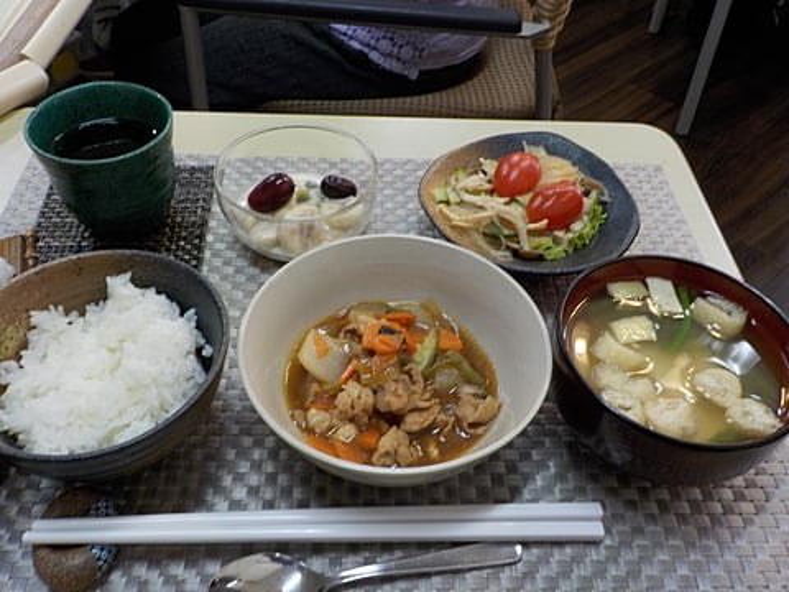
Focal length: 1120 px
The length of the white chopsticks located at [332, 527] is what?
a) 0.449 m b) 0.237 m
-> b
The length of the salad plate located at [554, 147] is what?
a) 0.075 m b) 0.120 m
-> b
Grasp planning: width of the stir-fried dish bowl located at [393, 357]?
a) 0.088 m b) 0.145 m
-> b
